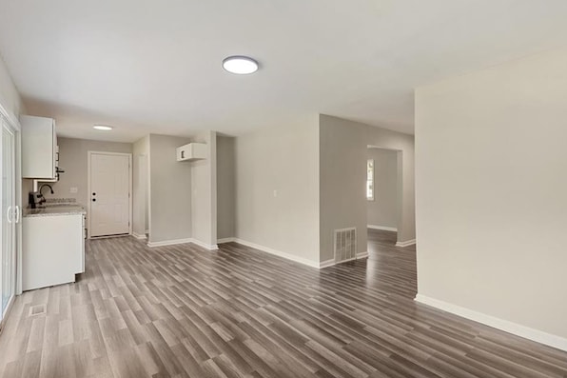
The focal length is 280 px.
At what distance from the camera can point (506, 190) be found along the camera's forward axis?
2.58 metres

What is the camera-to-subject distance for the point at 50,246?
3764mm

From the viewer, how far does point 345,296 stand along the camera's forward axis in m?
3.35

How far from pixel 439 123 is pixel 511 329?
207cm

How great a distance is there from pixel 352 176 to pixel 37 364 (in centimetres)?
449

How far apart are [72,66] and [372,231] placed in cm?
755

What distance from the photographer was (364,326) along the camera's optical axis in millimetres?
2641

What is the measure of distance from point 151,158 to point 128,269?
2.66 meters

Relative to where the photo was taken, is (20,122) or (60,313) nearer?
(60,313)

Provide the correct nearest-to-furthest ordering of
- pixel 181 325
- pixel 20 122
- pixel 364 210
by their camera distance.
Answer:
1. pixel 181 325
2. pixel 20 122
3. pixel 364 210

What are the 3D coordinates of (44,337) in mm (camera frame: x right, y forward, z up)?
(-2092, 2440, -1297)

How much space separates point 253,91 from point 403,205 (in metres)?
4.34

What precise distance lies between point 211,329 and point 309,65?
261 cm

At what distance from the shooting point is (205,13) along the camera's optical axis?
1849mm

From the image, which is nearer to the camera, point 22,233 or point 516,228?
point 516,228

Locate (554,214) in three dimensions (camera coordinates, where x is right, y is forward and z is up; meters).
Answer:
(2.24, 2.33, -0.21)

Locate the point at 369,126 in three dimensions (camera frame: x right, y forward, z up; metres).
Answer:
(1.65, 5.38, 1.21)

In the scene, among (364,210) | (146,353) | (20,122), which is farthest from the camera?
(364,210)

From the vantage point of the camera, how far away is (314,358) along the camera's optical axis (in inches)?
84.3

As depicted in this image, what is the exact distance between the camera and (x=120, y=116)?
4.56m

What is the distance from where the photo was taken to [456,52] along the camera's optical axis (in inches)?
94.5

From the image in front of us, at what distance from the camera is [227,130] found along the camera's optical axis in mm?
5798

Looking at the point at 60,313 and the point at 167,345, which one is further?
the point at 60,313
